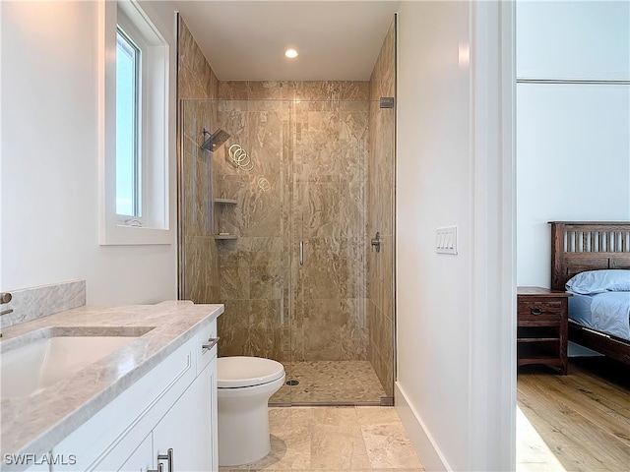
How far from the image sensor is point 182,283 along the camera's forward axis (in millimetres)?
2592

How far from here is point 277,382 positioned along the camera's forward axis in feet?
6.52

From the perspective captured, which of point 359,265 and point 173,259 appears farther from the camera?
point 359,265

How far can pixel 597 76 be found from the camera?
3.30 metres

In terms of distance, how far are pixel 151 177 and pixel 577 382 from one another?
3209 mm

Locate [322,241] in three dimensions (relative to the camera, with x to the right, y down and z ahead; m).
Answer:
(0.06, 0.04, 3.10)

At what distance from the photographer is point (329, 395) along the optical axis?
2.64 m

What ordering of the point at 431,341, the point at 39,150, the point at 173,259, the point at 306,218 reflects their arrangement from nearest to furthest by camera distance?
the point at 39,150 < the point at 431,341 < the point at 173,259 < the point at 306,218

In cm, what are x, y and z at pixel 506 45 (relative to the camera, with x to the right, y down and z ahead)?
(60, -60, 126)

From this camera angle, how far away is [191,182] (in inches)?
107

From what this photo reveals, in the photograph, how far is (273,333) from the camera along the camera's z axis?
3.03 meters

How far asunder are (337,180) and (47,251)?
2149mm

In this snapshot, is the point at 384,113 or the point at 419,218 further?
the point at 384,113

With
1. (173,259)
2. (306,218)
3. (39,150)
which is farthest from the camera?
(306,218)

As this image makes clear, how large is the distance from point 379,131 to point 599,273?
2172mm

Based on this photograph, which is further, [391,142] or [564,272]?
[564,272]

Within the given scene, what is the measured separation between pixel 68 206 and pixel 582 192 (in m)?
3.76

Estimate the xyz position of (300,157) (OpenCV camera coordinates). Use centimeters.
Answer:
(-11, -60, 306)

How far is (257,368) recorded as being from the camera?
7.10 feet

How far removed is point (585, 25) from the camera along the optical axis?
3398 millimetres

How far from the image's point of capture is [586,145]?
3.42 metres

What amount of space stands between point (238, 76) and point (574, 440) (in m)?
3.53

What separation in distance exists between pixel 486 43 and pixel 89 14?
1487mm
